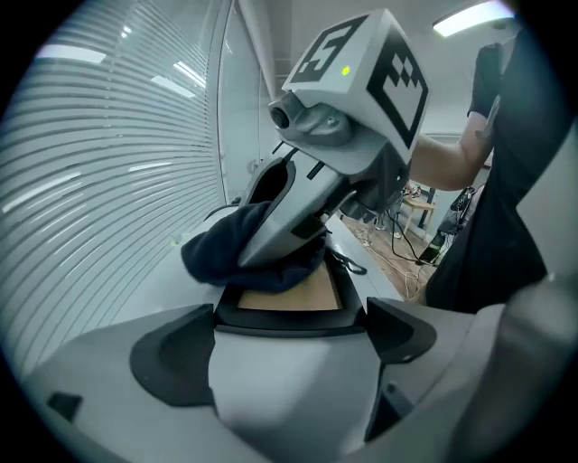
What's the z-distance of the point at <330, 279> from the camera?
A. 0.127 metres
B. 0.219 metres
A
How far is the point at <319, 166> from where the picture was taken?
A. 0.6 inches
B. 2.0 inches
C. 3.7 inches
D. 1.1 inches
C
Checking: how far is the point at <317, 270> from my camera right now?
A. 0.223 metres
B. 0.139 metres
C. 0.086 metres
B
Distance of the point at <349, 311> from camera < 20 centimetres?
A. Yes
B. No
A
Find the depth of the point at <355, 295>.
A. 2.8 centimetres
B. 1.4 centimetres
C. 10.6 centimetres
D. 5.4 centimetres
C
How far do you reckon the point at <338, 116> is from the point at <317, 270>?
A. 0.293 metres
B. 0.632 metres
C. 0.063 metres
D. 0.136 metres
D
